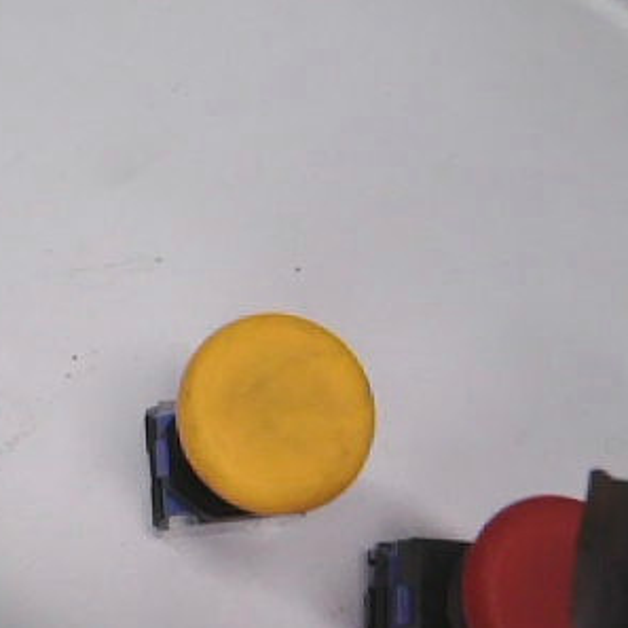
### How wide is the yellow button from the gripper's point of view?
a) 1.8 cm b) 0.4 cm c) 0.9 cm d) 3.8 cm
d

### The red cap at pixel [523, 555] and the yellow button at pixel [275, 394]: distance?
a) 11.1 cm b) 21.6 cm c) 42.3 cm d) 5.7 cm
d

